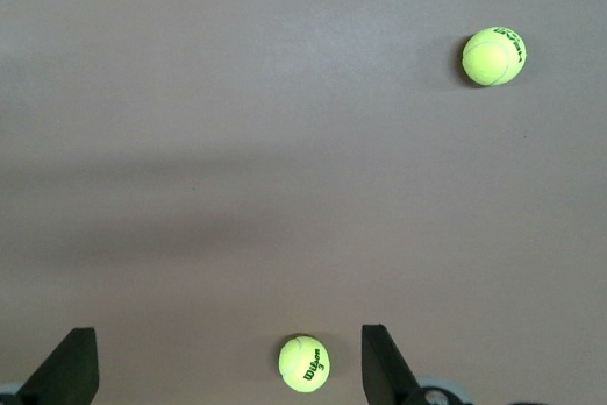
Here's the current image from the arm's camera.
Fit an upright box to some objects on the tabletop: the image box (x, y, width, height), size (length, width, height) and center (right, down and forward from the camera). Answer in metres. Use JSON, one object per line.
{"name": "yellow tennis ball", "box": [278, 335, 52, 57], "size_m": [0.061, 0.057, 0.065], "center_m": [0.000, 0.206, 0.617]}

